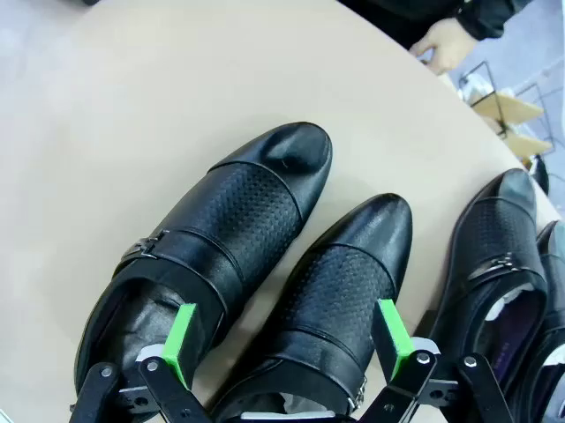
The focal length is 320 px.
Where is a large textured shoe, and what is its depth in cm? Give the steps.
Pixel: (230, 229)
Endpoints: (156, 229), (249, 295)
Apparent size = √((249 − 156)² + (295 − 229)²) = 114 px
True size ≈ 7.3 cm
Depth = focal length × true size ÷ apparent size = 320 × 7.3 ÷ 114 = 20.5 cm
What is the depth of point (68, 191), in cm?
24.0
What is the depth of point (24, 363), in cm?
20.7
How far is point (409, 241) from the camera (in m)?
0.248
